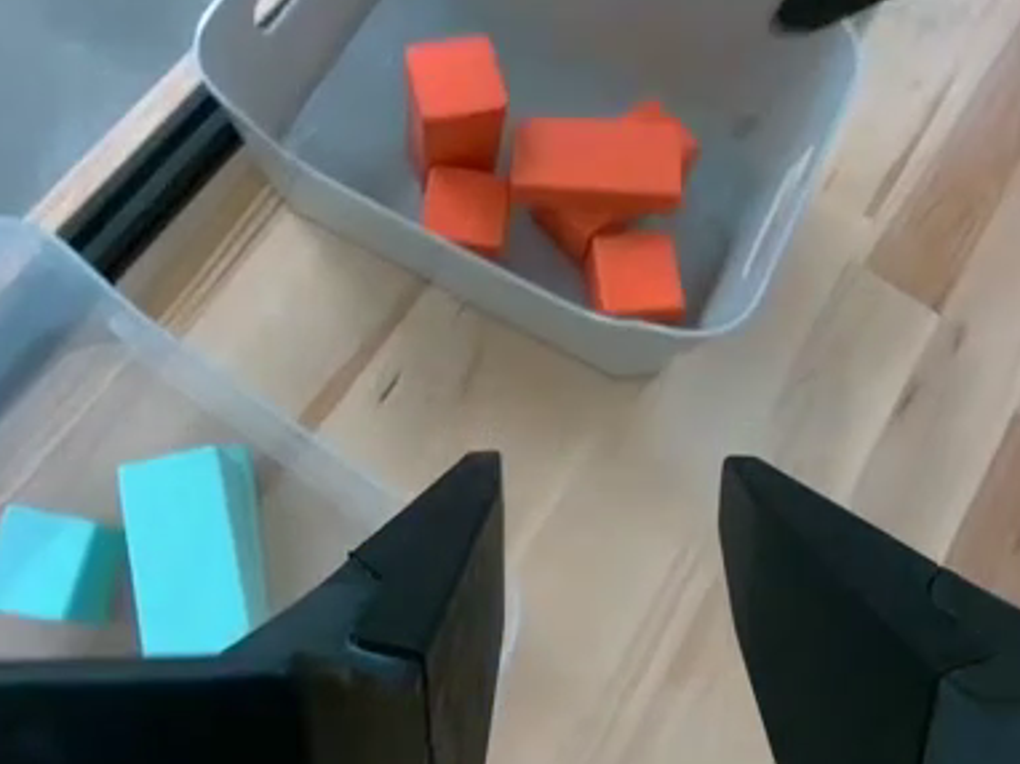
The orange cube at (460, 102) is not as close as the light blue block at (57, 554) to which side edge of the photo, left or right?
A) right B) left
B) left
Starting at the light blue block at (57, 554) in the picture, which horizontal direction leads away from the orange cube at (460, 102), left or right?
A) right B) left
B) left
Looking from the bottom of the picture upward, is the light blue block at (57, 554) seen later than the orange cube at (460, 102)?
A) no B) yes
A) no
